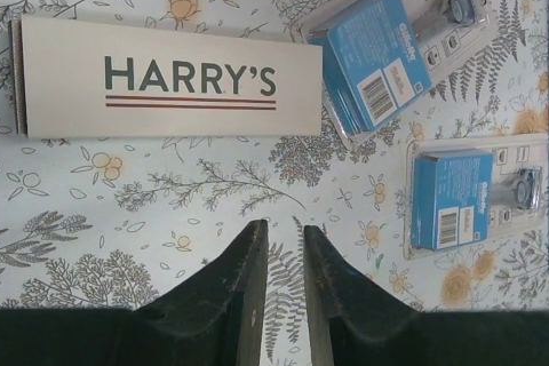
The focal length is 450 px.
Holding the camera still, in which sideways direction must the white razor box at (89,80) be moved to be centred in the image?
right
Centring the floral cloth at (103,221) horizontally in the frame: does it need to travel right or left?
right
can you tell me if the floral cloth at (103,221) is down or up from the white razor box at (89,80) in the picture?
down
